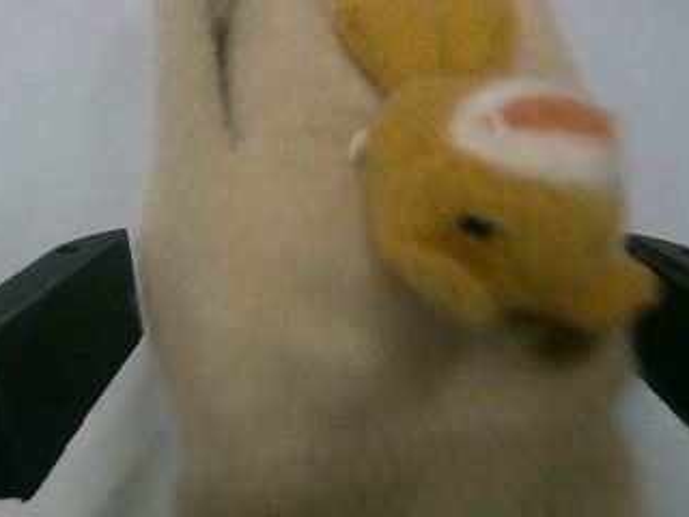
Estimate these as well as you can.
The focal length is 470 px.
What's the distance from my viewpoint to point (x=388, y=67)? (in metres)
Roughly 0.11 metres.

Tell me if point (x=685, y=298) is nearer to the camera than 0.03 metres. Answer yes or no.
No.

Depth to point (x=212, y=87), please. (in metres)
Roughly 0.11 metres.

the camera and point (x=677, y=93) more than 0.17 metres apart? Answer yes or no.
No.

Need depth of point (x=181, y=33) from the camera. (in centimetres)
Roughly 12 centimetres.

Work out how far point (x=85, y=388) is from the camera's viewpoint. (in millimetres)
Roughly 70 millimetres.

